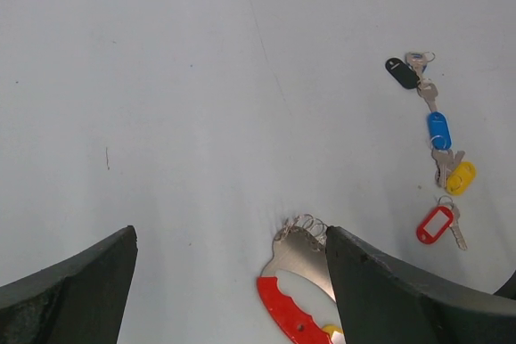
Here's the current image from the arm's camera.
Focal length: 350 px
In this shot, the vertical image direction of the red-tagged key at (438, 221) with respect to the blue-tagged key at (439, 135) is down.
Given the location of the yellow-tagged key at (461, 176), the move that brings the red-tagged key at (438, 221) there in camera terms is 1 inch right, 2 inches up and 1 inch forward.
